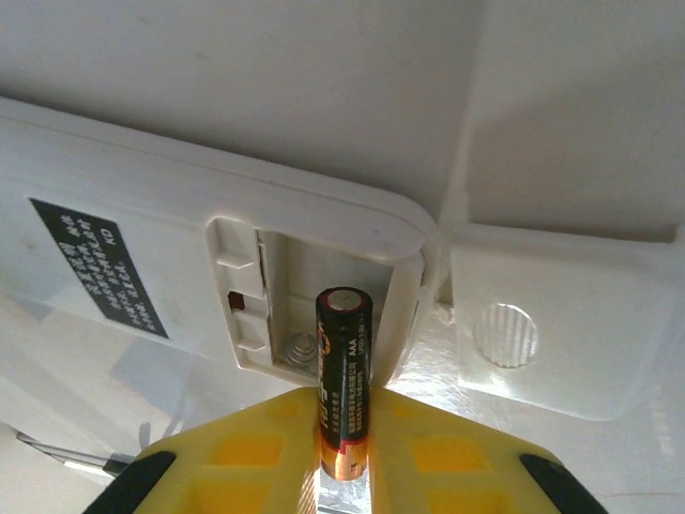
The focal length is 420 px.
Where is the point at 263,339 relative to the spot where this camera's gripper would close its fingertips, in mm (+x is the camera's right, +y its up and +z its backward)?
(-17, 16, 7)

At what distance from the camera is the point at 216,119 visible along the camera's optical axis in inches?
2.78

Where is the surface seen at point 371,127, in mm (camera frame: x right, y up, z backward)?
(5, 19, -63)

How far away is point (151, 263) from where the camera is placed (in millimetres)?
75

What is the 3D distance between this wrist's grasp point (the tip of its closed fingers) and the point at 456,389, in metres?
0.032

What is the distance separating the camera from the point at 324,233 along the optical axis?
0.061m

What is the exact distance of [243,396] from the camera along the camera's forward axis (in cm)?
16.2

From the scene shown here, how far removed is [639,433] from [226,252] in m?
0.101

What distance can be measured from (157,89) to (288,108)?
0.024m

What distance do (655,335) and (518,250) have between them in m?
0.026

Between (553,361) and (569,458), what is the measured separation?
0.058m

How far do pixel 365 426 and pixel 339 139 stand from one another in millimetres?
54

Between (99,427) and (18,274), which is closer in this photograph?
(18,274)

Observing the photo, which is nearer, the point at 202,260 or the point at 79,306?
the point at 202,260

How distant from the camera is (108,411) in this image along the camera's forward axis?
263mm

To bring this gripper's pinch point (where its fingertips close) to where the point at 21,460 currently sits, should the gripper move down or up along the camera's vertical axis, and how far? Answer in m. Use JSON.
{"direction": "down", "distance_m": 0.233}

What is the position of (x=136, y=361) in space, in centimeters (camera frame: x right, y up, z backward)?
(-8.5, -4.3, -17.4)

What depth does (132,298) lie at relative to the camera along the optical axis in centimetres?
8.8

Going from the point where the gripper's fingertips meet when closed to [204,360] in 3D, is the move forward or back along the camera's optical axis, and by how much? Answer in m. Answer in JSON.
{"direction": "forward", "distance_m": 0.055}

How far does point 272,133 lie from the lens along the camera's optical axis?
0.069 meters

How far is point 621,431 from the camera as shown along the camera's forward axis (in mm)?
98

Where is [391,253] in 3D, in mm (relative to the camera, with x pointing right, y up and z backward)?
(7, 1, -60)

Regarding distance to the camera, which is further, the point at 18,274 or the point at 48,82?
the point at 18,274

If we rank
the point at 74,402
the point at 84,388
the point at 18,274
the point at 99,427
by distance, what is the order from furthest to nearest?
1. the point at 99,427
2. the point at 74,402
3. the point at 84,388
4. the point at 18,274

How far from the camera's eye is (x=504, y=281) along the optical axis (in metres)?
0.069

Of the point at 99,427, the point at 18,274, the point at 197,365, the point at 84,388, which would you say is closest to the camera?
the point at 18,274

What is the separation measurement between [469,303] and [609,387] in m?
0.030
